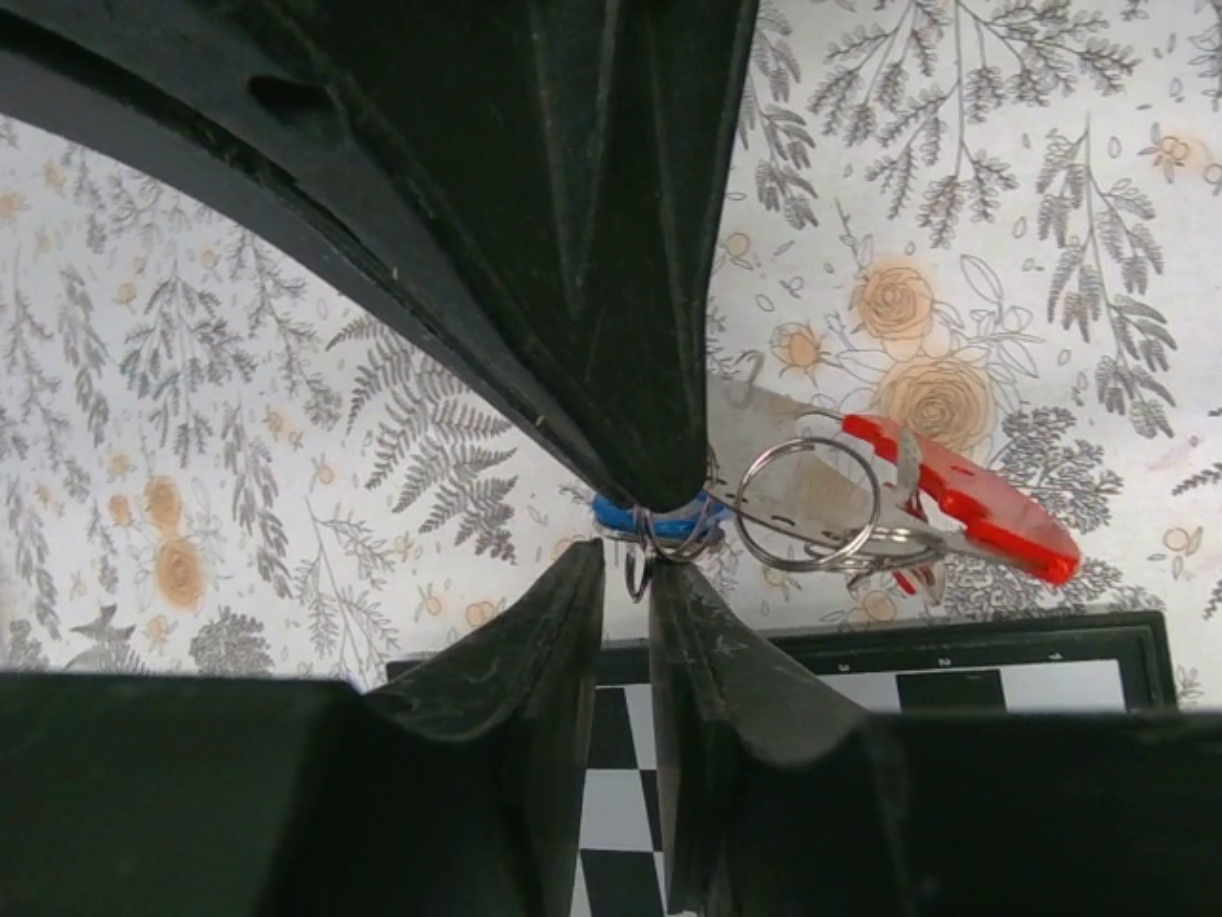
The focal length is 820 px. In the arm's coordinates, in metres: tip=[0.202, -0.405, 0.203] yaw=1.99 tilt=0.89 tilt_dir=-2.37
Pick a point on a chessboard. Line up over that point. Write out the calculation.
Chessboard: at (1068, 663)
Where the gripper would land: (813, 491)
Gap right in the image ~ 0.090 m
Gap up in the image ~ -0.053 m
Image right, in the arm's axes = (cos(yaw), sin(yaw)) = (cos(1.99), sin(1.99)) = (-0.407, 0.913)
Image up, in the arm's axes = (-sin(yaw), cos(yaw)) = (-0.913, -0.407)
Move = gap right * image right + gap up * image up = 0.090 * (-0.407, 0.913) + (-0.053) * (-0.913, -0.407) = (0.012, 0.104) m
Target = tip + move = (0.202, -0.405) + (0.012, 0.104) = (0.214, -0.301) m
Distance to move = sqrt(0.012**2 + 0.104**2) = 0.105 m
Lined up to begin with (within 0.02 m)? 0.105 >= 0.02, so no
